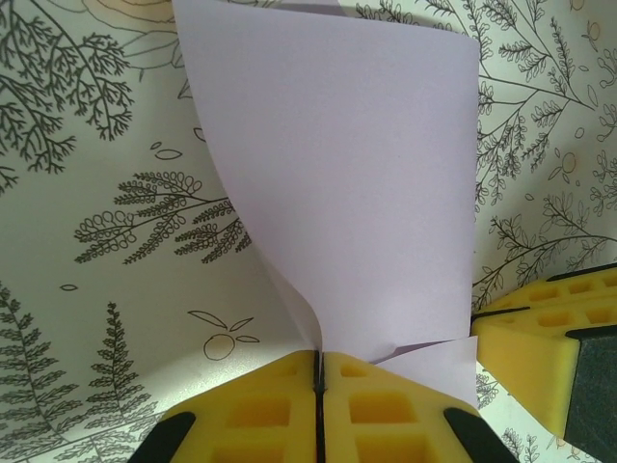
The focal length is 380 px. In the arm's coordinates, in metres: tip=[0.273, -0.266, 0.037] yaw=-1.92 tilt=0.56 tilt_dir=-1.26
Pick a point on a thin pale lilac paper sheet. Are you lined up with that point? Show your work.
Thin pale lilac paper sheet: at (339, 125)
Spot straight below the gripper: (284, 337)
Offset right in the image ≈ 0.018 m
Offset up in the image ≈ 0.063 m
Image right, in the arm's axes = (cos(yaw), sin(yaw)) = (cos(-1.92), sin(-1.92)) = (-0.342, -0.940)
Image up, in the arm's axes = (-sin(yaw), cos(yaw)) = (0.940, -0.342)
Move = offset right × image right + offset up × image up = 0.018 × (-0.342, -0.940) + 0.063 × (0.940, -0.342) = (0.053, -0.038) m
Target = tip + move = (0.273, -0.266) + (0.053, -0.038) = (0.326, -0.304) m
Length of the move = √(0.053² + (-0.038)²) = 0.065 m
Lined up (within 0.02 m)? 0.065 ≥ 0.02, so no
